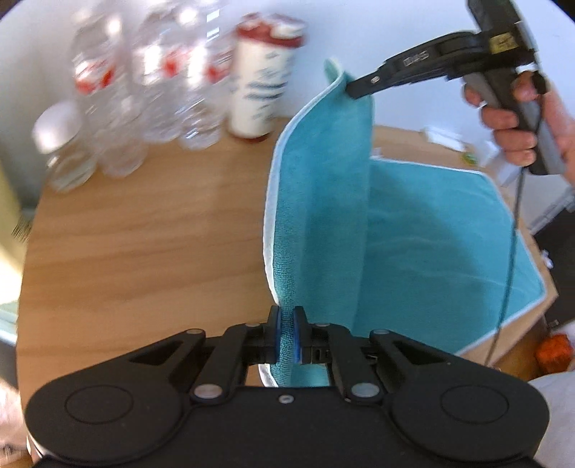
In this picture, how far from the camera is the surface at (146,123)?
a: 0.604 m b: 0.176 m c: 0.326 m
c: 0.326 m

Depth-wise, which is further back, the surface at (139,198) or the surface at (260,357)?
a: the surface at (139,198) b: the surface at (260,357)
a: the surface at (139,198)

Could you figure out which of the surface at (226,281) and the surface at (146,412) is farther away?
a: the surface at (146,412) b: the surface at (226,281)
b: the surface at (226,281)

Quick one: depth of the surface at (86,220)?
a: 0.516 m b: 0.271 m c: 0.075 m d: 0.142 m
b: 0.271 m

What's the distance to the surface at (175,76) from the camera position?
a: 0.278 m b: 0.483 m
a: 0.278 m

